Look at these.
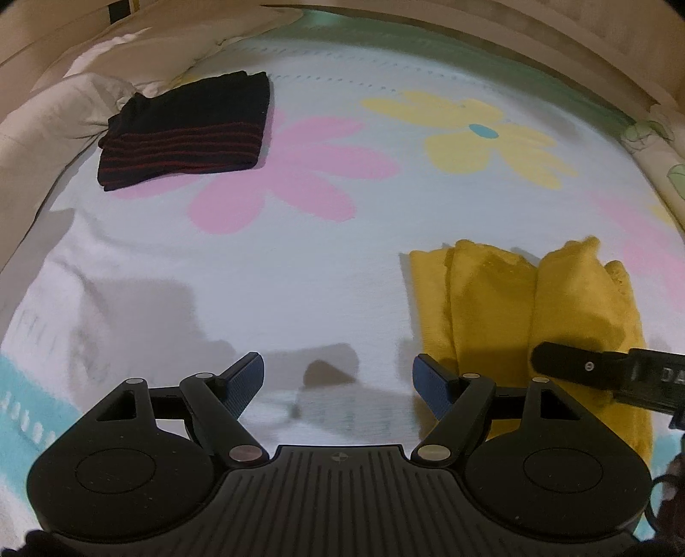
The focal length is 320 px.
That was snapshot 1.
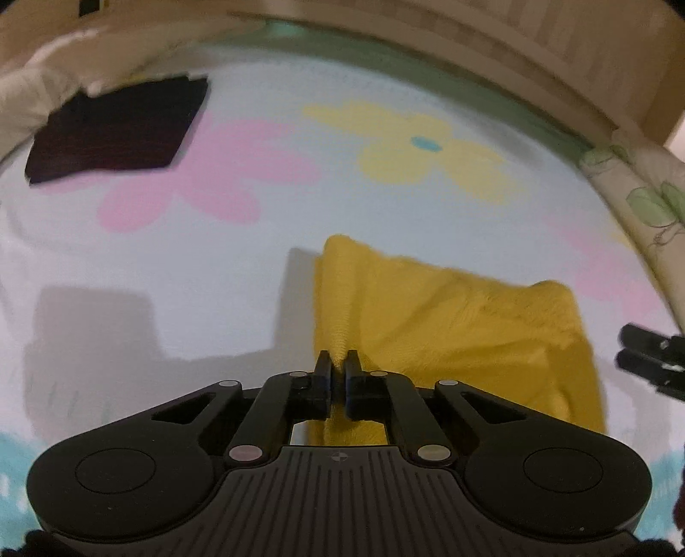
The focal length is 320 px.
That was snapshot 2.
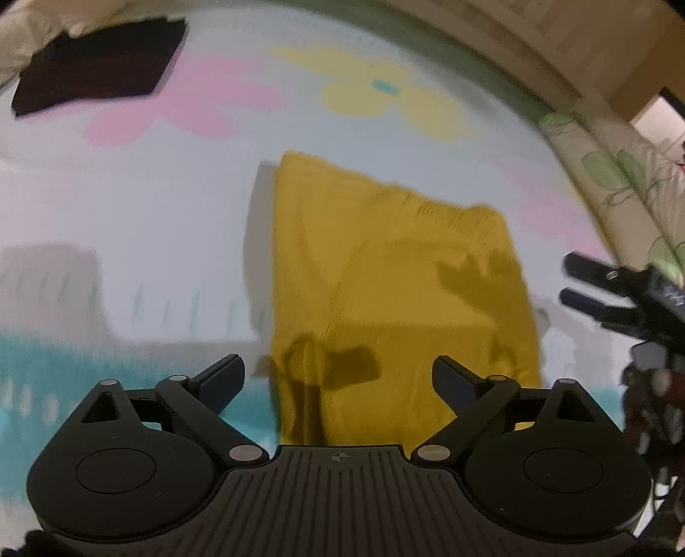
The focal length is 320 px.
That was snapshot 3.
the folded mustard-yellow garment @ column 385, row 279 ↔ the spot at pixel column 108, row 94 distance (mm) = 318
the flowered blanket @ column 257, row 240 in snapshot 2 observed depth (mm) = 214
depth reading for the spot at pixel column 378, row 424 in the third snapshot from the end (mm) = 169
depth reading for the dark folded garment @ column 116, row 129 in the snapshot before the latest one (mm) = 246
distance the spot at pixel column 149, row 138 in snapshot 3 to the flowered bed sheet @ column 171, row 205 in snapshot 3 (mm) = 82
